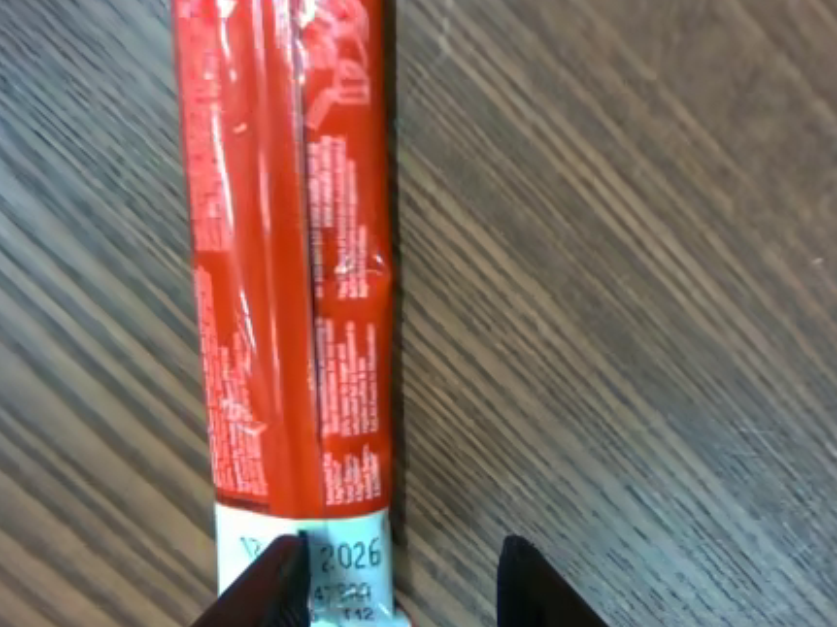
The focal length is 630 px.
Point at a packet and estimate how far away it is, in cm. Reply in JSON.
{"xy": [282, 278], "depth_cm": 9.0}
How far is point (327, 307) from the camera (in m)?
0.091
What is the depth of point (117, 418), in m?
0.107
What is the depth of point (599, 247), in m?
0.099
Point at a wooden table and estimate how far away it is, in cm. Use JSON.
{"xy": [719, 278], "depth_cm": 9.9}
